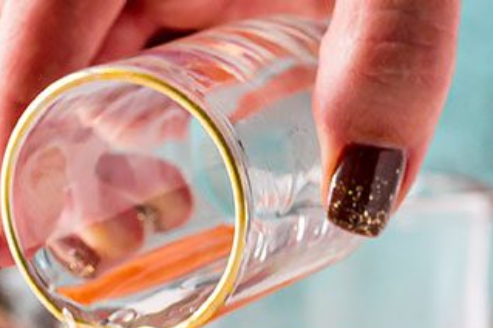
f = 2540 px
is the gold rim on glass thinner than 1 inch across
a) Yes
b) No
b)
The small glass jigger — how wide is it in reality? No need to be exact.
2 inches
